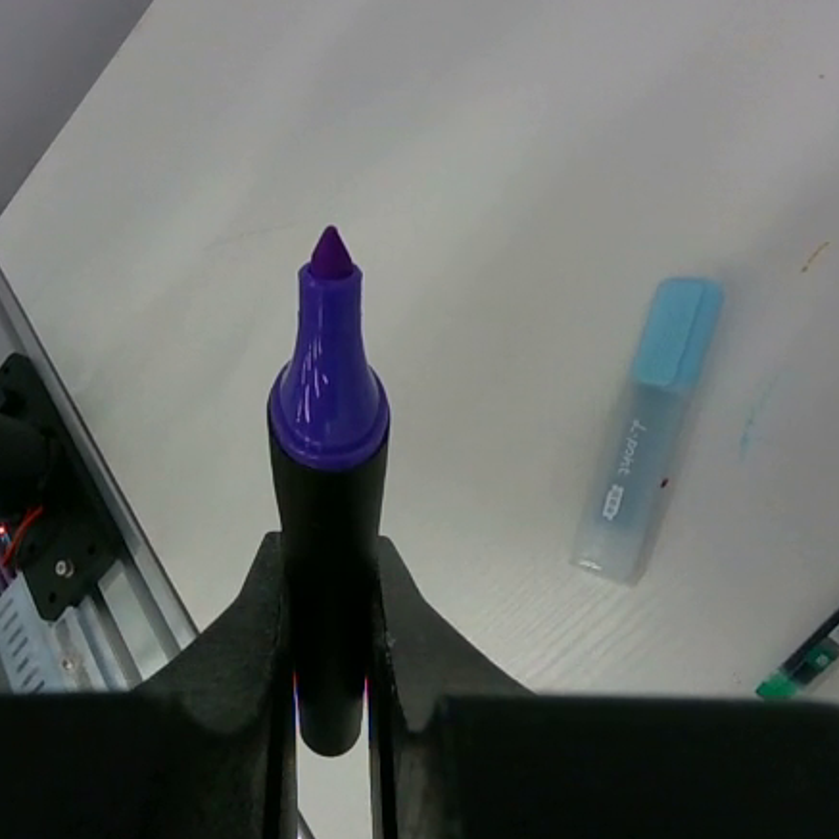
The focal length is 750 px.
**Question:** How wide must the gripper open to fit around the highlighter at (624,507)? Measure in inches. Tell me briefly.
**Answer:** Around 1.0 in, I'd say.

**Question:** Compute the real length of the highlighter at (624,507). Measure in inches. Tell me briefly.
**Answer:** Roughly 4.6 in.

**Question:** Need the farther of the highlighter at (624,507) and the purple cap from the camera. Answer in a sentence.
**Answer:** It's the highlighter.

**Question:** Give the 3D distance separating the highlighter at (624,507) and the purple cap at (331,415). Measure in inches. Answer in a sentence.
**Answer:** That's roughly 8.1 in.

